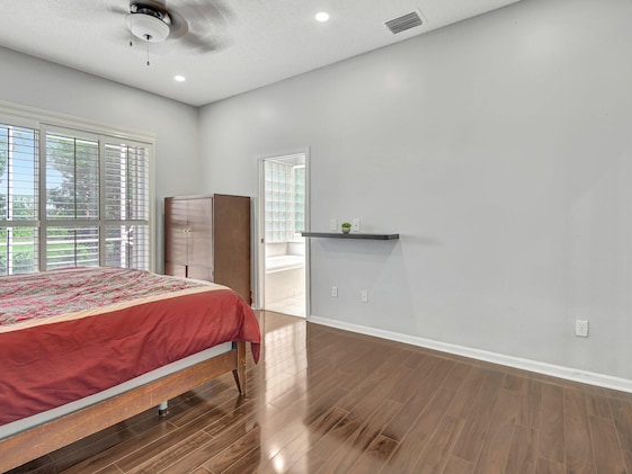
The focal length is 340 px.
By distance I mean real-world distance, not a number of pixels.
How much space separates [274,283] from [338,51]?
3.05 meters

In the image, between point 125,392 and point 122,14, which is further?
point 122,14

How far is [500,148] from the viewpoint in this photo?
2.87 meters

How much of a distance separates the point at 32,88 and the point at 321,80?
3093 mm

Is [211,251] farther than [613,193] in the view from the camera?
Yes

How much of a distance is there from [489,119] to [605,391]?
224 centimetres

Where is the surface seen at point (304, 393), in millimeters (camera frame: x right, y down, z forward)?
(-78, 1095, 2402)

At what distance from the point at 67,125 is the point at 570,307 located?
5.25 meters

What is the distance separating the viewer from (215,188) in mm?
5166

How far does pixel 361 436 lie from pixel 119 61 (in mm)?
4319

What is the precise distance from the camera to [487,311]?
2967 mm

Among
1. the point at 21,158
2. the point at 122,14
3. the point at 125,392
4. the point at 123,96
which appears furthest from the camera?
the point at 123,96

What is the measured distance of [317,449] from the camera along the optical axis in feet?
5.93

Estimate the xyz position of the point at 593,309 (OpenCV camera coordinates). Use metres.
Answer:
(2.07, 0.54, 2.53)

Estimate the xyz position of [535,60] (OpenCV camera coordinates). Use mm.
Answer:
(1755, -1413, 2720)

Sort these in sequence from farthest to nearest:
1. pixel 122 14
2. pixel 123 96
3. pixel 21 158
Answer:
pixel 123 96 → pixel 21 158 → pixel 122 14

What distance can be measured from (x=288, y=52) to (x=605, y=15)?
266 centimetres

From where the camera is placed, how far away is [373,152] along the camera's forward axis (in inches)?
142

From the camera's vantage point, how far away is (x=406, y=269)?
3408 mm

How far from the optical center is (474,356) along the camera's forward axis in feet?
9.85

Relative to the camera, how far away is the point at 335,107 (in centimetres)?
386

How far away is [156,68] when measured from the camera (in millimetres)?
3967
